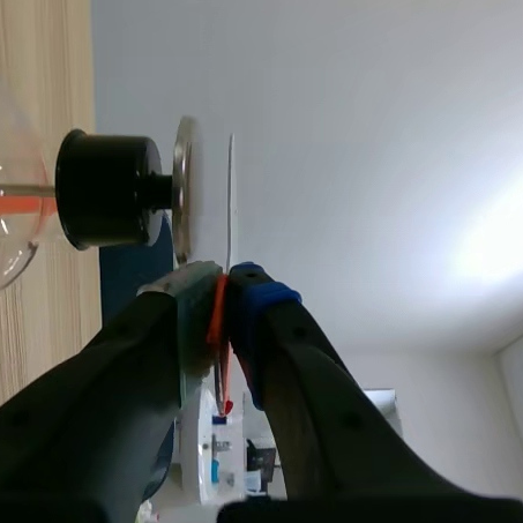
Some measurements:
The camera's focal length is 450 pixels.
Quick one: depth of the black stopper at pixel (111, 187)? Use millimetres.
134 mm
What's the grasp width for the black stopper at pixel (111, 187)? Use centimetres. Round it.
3 cm
